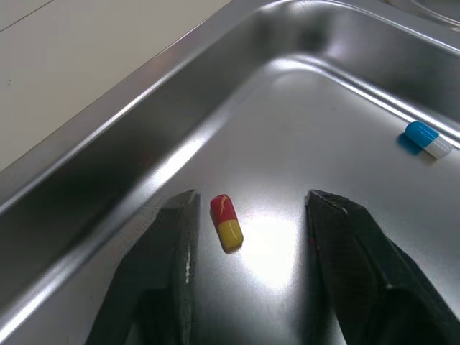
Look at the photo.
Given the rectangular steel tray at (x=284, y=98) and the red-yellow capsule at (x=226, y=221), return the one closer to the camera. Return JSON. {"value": "red-yellow capsule"}
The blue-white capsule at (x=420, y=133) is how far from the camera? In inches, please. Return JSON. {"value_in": 4.3}
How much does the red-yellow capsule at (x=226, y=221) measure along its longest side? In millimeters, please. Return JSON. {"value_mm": 19}
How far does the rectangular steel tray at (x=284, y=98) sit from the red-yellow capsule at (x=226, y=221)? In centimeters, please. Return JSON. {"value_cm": 6.7}
